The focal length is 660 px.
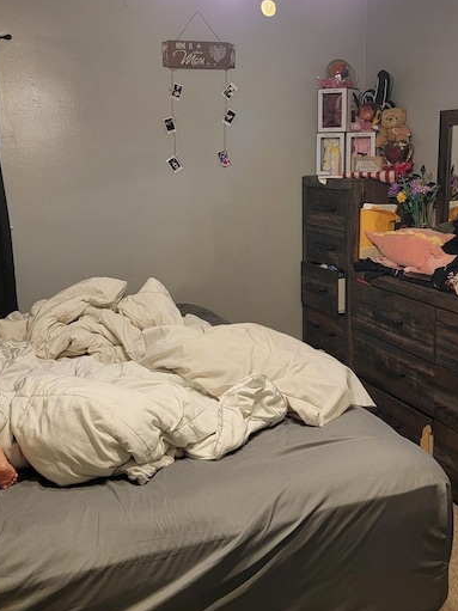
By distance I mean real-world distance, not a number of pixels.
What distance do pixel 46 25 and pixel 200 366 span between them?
232cm

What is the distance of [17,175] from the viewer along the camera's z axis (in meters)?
3.51

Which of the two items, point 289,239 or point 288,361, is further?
point 289,239

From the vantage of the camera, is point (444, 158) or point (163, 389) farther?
point (444, 158)

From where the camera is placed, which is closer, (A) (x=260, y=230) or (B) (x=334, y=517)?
(B) (x=334, y=517)

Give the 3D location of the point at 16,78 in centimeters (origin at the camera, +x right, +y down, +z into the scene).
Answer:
(-110, -118, 341)

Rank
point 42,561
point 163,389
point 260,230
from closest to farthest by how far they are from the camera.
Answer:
point 42,561, point 163,389, point 260,230

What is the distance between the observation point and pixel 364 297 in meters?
3.41

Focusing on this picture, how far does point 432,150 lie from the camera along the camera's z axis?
11.7 ft

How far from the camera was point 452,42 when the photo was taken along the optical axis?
3306 mm

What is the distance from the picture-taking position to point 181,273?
155 inches

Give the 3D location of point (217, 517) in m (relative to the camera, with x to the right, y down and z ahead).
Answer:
(-0.03, 0.48, 1.53)

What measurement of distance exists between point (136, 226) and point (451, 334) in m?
1.86

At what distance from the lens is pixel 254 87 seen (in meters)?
3.86

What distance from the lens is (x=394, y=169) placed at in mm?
3622

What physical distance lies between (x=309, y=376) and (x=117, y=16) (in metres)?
2.47

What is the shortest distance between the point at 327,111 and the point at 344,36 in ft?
1.74

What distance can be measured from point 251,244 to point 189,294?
1.59 ft

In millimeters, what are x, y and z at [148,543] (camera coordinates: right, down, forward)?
(-171, 509, 1469)

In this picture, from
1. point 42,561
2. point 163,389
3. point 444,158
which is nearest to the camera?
point 42,561

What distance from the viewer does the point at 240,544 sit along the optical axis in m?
1.51

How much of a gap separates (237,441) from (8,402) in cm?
63

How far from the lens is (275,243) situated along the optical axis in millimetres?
4086
